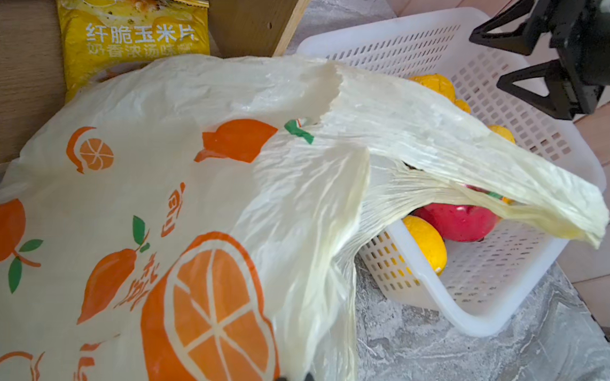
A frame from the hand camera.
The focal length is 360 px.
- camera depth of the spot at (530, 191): 17 centimeters
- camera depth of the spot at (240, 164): 15 centimeters
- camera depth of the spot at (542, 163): 17 centimeters
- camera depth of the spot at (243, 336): 11 centimeters
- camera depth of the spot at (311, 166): 14 centimeters
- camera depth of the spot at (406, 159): 17 centimeters
